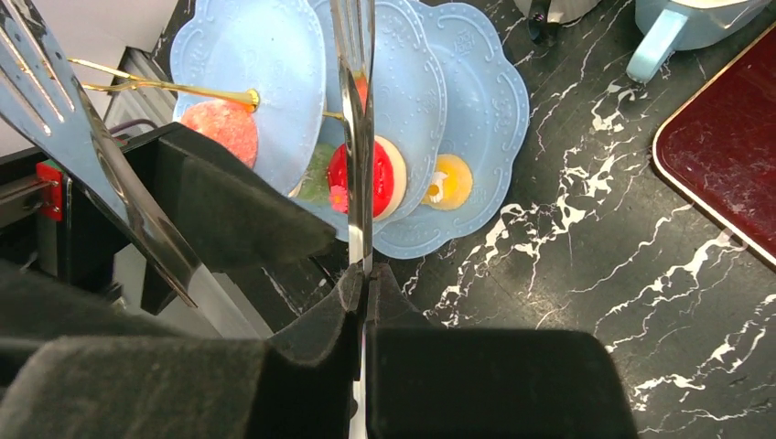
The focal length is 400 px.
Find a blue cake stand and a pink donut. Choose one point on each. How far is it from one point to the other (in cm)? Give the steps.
Blue cake stand: pixel (275, 55), depth ~ 23.8 cm
Pink donut: pixel (220, 127), depth ~ 24.6 cm
Difference across the image ~ 5.5 cm
Depth difference = 24.6 - 23.8 = 0.8 cm
Distance = sqrt(difference across the image**2 + depth difference**2) = sqrt(5.5**2 + 0.8**2) = 5.6 cm
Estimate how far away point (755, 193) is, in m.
0.294
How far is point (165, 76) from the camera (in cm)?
61.4
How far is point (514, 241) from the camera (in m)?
0.383
